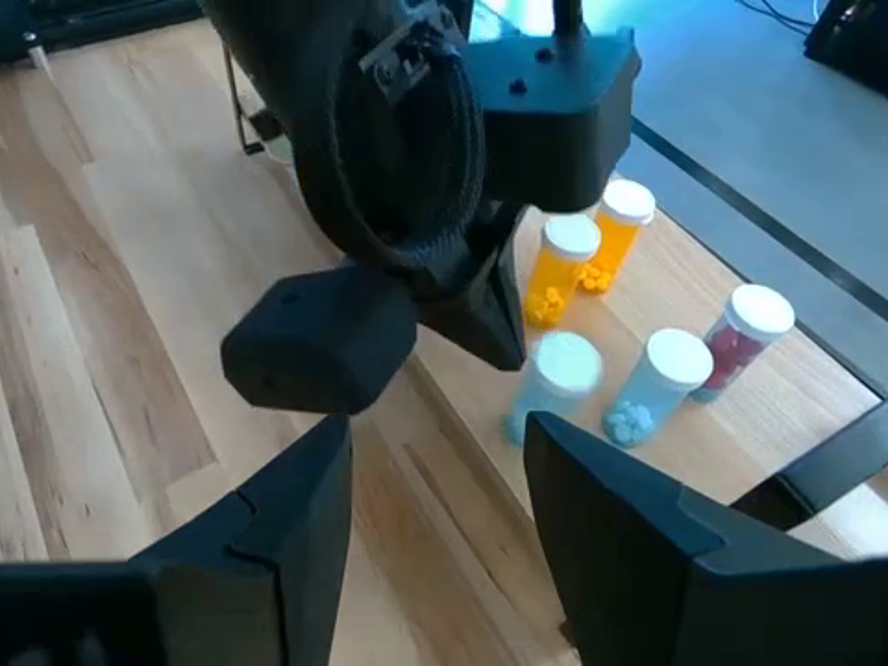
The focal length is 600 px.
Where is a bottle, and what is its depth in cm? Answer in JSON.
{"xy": [672, 369], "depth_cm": 23.6}
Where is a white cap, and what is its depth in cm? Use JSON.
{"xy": [759, 313], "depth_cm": 25.3}
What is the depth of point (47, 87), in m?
0.510
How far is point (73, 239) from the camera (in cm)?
40.7
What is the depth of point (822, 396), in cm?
30.5
